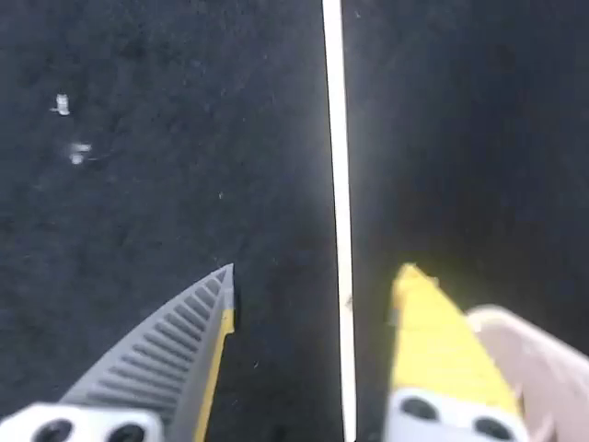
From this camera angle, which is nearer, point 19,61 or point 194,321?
point 194,321

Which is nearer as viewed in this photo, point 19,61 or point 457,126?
point 19,61

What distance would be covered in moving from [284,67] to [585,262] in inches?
6.24

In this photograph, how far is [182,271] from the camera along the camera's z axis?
169 millimetres

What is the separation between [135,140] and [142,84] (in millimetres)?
20

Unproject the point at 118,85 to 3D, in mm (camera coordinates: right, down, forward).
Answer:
(-63, -49, 150)

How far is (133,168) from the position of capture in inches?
6.17

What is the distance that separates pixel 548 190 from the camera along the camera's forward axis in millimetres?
177

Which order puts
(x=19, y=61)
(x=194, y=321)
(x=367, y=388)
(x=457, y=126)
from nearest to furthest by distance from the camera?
(x=194, y=321) → (x=19, y=61) → (x=457, y=126) → (x=367, y=388)

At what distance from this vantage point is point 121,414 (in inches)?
2.80

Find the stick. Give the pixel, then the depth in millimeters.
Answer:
(336, 138), 163 millimeters

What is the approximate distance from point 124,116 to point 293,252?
0.082m

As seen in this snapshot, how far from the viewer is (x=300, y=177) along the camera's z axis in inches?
6.49

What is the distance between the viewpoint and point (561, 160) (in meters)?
0.175

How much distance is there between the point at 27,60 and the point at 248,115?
0.078 metres

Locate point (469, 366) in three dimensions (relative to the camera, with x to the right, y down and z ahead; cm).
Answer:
(3.7, 3.1, 8.8)

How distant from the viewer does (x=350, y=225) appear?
0.172 metres

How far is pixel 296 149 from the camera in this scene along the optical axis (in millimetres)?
162
